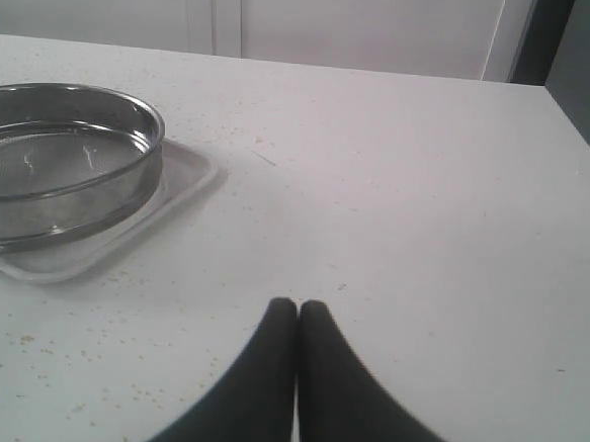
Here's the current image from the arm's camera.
The vector from the tray located at (183, 179) to the sieve located at (58, 154) has a length of five inches.
The straight-line distance between the spot at pixel (390, 316) and the spot at pixel (129, 72) is twenty inches.
Relative to the camera, the spot at pixel (96, 246) sits at a depth of fifteen inches.
The depth at the tray located at (183, 179) is eighteen inches.
